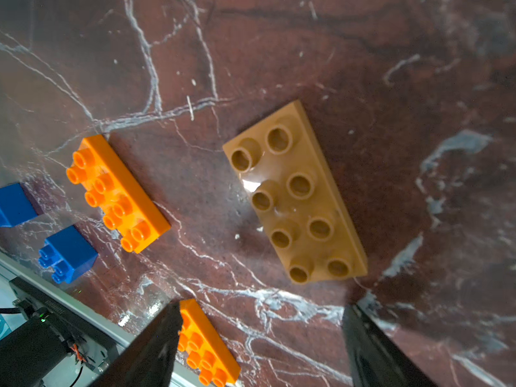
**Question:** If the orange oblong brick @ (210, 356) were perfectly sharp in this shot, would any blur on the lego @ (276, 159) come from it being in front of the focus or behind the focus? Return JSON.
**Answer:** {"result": "in front of the focus"}

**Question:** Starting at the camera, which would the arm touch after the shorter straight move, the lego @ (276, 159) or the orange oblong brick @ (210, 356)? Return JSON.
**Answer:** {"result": "the lego"}

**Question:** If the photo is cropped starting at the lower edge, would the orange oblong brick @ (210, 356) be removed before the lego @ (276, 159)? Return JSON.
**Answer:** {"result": "yes"}

